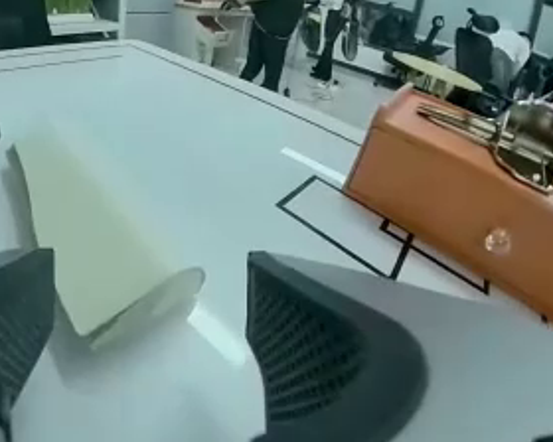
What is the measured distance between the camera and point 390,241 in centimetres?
24.7

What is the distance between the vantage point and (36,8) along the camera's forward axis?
30.66 inches

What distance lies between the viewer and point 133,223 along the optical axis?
149 mm

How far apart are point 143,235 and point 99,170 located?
2.38 inches

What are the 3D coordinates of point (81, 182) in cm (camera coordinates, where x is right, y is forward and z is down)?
(-11.1, 15.1, -1.6)

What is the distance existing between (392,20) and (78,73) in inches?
196.38

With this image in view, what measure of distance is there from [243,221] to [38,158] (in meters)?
0.15

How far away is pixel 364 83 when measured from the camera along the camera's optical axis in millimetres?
3942

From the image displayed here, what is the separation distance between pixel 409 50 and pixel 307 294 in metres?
5.11

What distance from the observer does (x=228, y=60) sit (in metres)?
2.91

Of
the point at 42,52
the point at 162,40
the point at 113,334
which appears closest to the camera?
the point at 113,334

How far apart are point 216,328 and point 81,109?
0.853 feet

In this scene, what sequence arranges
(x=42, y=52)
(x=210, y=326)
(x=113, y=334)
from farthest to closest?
1. (x=42, y=52)
2. (x=210, y=326)
3. (x=113, y=334)

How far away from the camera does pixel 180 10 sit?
2104mm

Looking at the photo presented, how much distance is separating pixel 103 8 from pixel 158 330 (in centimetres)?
221.9

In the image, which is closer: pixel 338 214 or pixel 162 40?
pixel 338 214

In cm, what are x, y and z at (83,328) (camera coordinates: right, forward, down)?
(-6.9, 10.6, 4.8)

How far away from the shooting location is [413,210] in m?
0.25

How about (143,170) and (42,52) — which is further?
(42,52)

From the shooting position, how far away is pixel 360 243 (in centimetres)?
23.7

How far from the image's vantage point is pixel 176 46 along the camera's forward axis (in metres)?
2.35

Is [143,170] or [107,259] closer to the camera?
[107,259]

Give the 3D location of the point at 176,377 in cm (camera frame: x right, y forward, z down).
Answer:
(-3.8, 13.2, 7.2)
